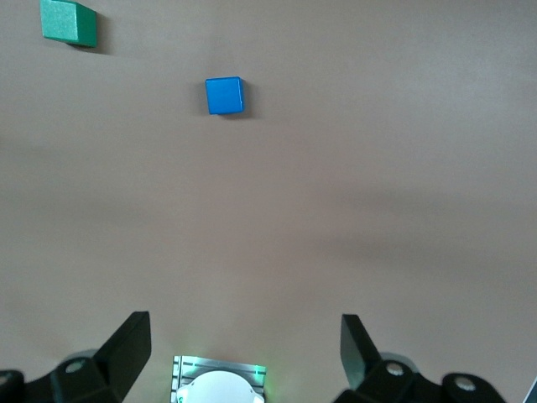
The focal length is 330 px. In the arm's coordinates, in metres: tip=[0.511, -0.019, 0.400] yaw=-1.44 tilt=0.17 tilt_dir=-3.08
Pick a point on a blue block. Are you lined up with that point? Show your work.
Blue block: pixel (224, 90)
Spot straight below the gripper: (264, 169)
Offset right in the image ≈ -0.054 m
Offset up in the image ≈ 0.127 m
Image right, in the arm's axes = (cos(yaw), sin(yaw)) = (cos(-1.44), sin(-1.44)) = (0.130, -0.991)
Image up, in the arm's axes = (-sin(yaw), cos(yaw)) = (0.991, 0.130)
Move = offset right × image right + offset up × image up = -0.054 × (0.130, -0.991) + 0.127 × (0.991, 0.130) = (0.119, 0.070) m
New position = tip + move = (0.511, -0.019) + (0.119, 0.070) = (0.630, 0.051) m
Length of the move = √(0.119² + 0.070²) = 0.138 m
Lined up (within 0.02 m)? 0.138 ≥ 0.02, so no
